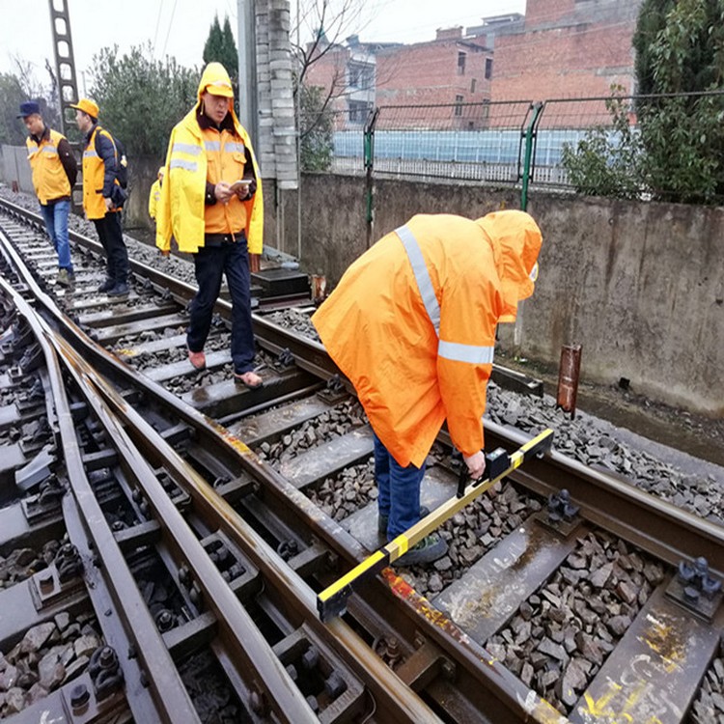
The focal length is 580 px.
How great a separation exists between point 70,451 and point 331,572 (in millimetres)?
1639

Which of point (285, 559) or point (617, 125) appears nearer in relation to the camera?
point (285, 559)

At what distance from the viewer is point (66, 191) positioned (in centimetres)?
829

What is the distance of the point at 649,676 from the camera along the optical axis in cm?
225

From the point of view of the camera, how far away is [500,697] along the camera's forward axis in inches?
77.2

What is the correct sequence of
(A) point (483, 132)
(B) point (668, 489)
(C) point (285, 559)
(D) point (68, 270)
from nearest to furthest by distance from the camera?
1. (C) point (285, 559)
2. (B) point (668, 489)
3. (D) point (68, 270)
4. (A) point (483, 132)

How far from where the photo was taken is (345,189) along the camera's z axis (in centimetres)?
1107

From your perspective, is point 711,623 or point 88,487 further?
point 88,487

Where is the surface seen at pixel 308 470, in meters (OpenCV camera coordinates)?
(-0.33, 0.67, 3.59)

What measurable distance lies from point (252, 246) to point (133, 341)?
201cm

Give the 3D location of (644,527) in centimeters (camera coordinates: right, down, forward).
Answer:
(140, 82, 288)

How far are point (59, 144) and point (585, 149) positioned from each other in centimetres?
712

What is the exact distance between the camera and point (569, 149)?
25.7 feet

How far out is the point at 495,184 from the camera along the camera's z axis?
890 centimetres

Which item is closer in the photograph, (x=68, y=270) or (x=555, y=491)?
(x=555, y=491)

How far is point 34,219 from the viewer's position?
13539 millimetres

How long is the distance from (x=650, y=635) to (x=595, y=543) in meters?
0.55

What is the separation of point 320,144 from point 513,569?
481 inches

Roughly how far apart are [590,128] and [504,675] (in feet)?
25.1

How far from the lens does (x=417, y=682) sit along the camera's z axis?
6.88 feet

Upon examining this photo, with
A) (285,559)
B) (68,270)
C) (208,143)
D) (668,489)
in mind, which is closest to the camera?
(285,559)

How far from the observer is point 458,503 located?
265 centimetres

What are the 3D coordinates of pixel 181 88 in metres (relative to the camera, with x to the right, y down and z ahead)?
(-5.35, -8.13, 17.30)
